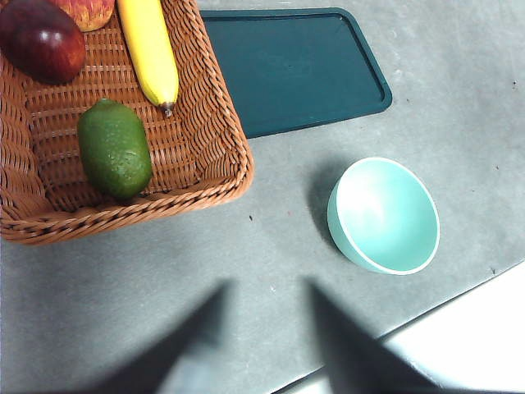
1. Which side of the banana is its near side to the gripper, right or left, as the camera sees it?
Right
2. To get rid of the banana with a single half-width crop, which side should I cut away, right or left?
Left
